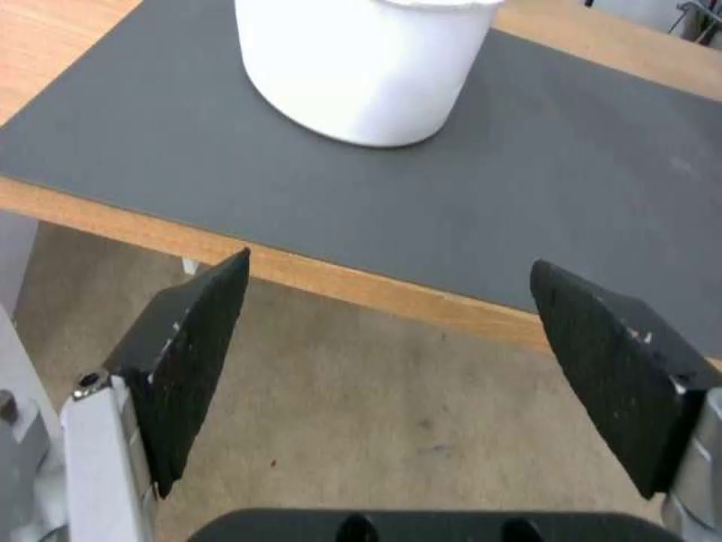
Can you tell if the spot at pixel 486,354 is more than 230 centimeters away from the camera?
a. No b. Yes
a

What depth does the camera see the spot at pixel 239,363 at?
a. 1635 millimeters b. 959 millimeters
b

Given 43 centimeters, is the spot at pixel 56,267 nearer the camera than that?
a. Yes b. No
b

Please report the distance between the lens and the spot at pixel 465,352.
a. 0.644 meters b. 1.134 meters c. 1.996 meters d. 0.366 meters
b

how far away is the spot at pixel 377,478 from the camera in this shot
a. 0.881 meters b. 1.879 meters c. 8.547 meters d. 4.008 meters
a

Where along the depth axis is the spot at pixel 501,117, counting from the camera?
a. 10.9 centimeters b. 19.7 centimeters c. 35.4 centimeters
c

